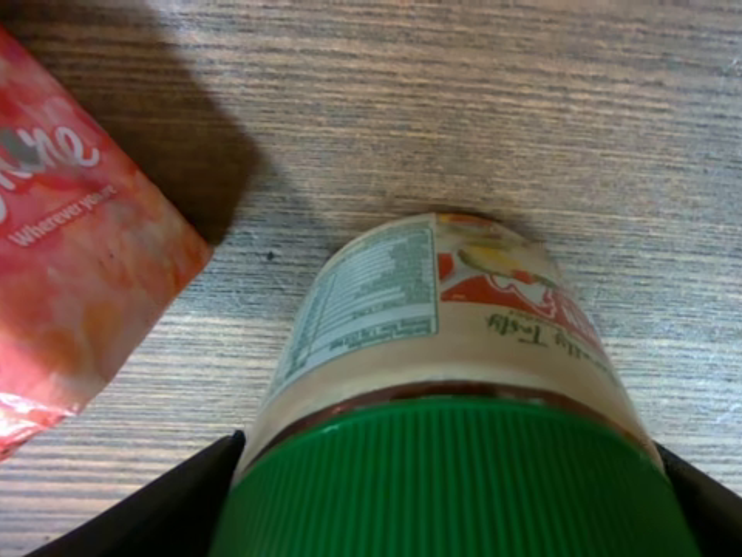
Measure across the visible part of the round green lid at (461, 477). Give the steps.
Real span ≈ 5.7 cm
Opposite edges: (246, 477), (663, 477)
Span in pixels = 663 - 246 = 417 px
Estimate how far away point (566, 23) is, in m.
0.095
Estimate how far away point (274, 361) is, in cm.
13.1
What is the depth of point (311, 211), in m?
0.112
